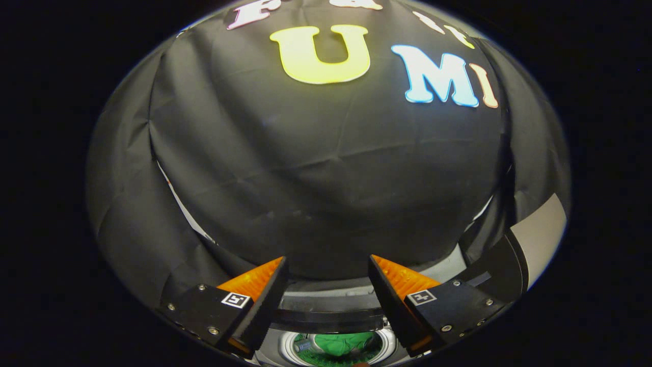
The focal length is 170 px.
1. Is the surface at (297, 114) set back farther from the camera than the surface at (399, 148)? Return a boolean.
False
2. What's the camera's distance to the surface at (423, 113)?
47 centimeters.
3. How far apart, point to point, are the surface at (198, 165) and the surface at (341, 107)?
48 centimeters.
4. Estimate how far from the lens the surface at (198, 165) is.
39 centimeters.
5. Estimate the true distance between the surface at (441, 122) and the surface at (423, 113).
9 centimeters.
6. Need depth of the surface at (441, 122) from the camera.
49 centimeters.
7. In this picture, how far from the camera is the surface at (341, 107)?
45 centimeters.
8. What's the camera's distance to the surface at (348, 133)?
48 centimeters.
